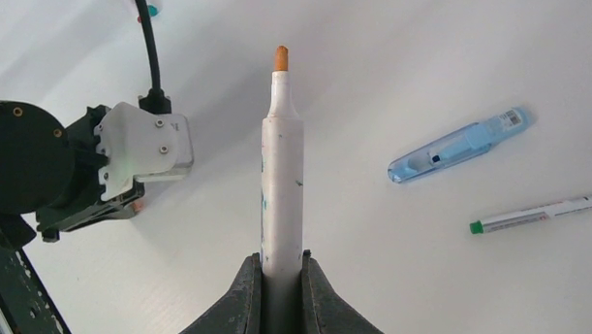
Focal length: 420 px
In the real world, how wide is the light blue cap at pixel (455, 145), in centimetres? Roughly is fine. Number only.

3

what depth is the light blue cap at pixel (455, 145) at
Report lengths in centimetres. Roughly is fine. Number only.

34

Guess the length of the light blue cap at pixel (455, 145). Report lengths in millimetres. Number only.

122

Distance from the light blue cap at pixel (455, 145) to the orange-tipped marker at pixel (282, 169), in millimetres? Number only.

271

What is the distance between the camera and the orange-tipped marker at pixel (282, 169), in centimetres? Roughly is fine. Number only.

12

